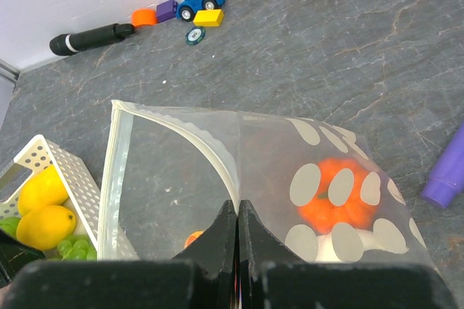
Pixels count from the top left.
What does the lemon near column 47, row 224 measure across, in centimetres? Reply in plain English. To fit around the lemon near column 47, row 224, the fingers should spread 7.3 centimetres.
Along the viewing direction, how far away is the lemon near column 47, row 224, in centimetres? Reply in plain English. The camera is separated from the lemon near column 47, row 224 by 45.2 centimetres.
